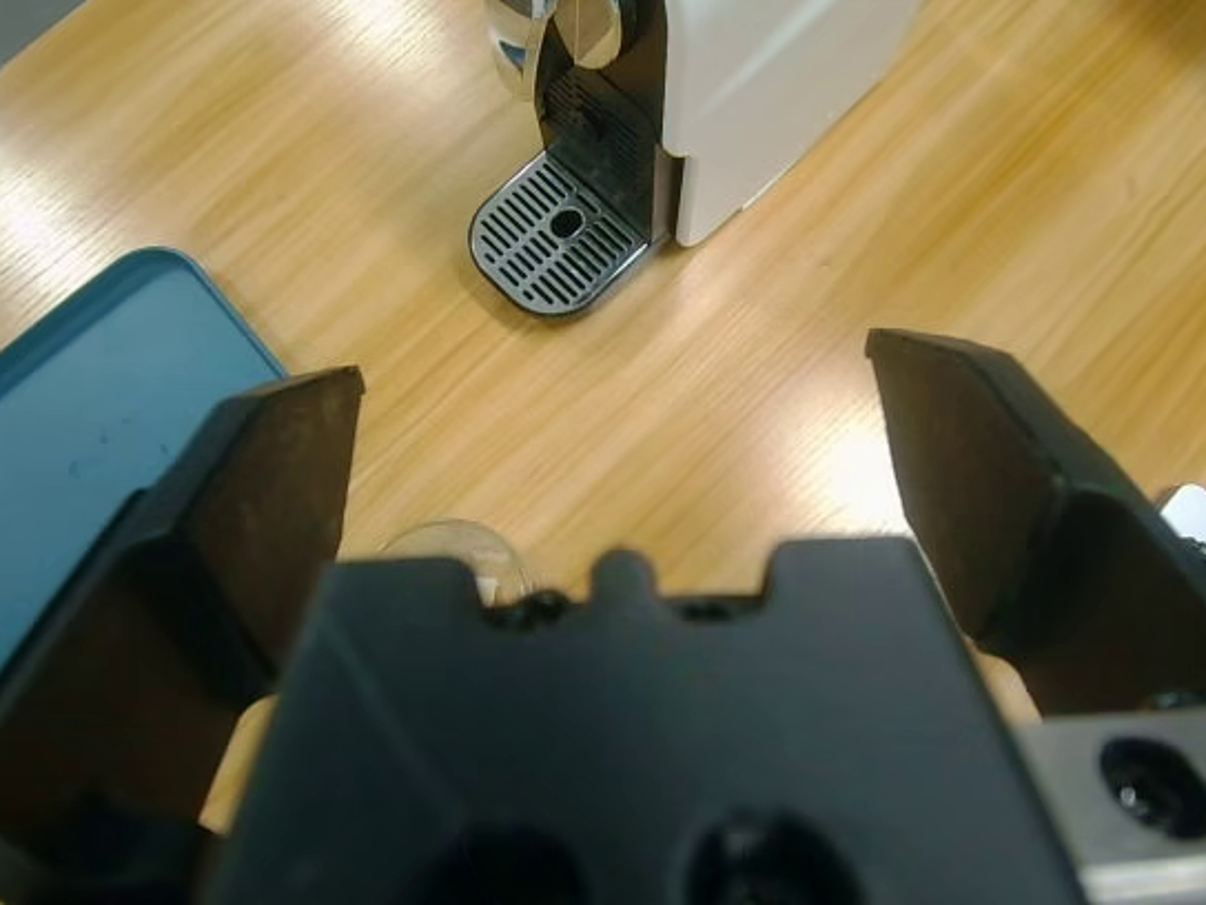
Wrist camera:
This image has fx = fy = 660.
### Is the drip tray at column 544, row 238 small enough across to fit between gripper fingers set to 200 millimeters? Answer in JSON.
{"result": true}

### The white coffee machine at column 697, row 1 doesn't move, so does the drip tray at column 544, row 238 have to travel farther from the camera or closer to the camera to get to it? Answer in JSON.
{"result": "closer"}

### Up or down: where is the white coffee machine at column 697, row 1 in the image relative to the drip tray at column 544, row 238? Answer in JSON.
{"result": "up"}

